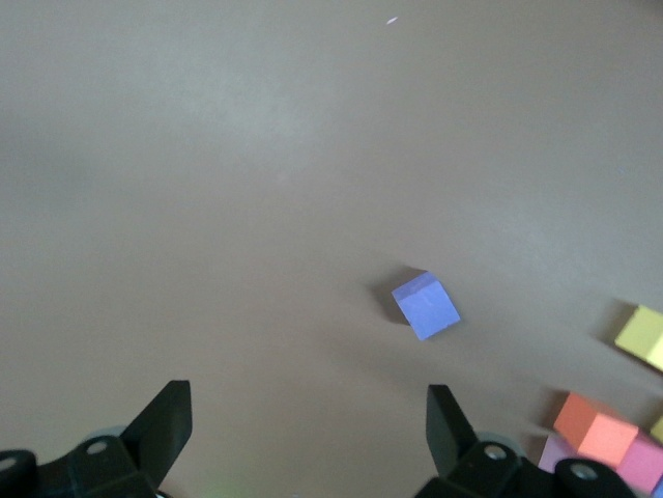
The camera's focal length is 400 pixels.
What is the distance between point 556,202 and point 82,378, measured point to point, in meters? 0.718 meters.
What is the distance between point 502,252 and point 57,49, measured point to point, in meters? 0.646 meters.
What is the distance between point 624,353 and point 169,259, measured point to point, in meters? 0.664 meters.
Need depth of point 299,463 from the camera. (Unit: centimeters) 60.3 centimeters.
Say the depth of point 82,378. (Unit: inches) 22.9 inches.
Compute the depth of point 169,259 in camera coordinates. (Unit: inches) 21.9 inches.
